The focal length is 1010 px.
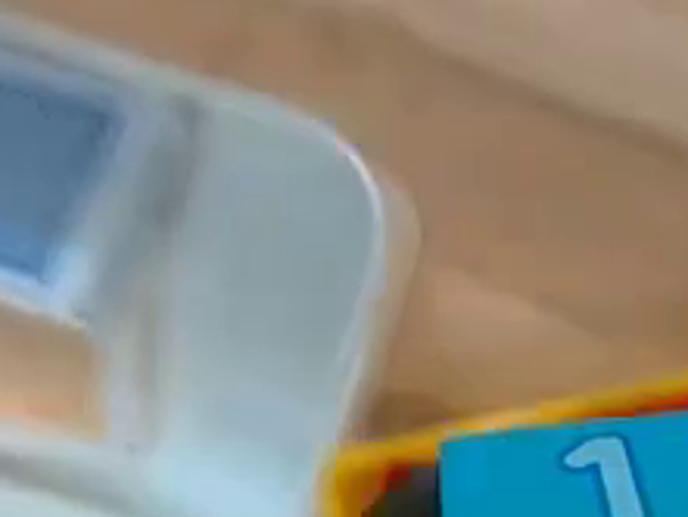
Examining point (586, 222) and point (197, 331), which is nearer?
point (586, 222)

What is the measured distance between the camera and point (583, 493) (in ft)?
0.28

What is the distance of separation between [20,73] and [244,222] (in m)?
0.07

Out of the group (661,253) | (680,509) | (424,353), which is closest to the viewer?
(680,509)

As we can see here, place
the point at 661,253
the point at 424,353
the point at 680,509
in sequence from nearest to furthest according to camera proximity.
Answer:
the point at 680,509 < the point at 661,253 < the point at 424,353

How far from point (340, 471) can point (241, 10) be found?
0.454 ft

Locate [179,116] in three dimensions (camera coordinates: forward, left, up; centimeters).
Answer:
(28.6, 4.2, 3.7)

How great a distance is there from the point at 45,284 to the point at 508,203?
123 millimetres

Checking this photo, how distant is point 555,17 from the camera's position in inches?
10.98

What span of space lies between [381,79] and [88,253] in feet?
0.30

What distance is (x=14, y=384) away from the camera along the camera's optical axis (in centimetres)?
30.3

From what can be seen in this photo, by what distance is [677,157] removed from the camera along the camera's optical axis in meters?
0.27

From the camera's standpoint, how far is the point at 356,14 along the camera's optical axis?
295 millimetres

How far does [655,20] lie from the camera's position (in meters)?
0.27

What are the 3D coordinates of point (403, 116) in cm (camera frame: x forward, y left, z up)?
(29.2, -1.8, 3.9)

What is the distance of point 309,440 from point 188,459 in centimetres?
3.8

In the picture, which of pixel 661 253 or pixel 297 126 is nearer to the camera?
pixel 661 253

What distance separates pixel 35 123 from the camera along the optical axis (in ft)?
0.94

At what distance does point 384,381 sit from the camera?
0.30 m

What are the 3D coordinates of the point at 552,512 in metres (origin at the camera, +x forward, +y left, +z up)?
(0.084, -0.018, -0.022)

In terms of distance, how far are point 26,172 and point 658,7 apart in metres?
0.17

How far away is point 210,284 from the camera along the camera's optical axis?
0.31m
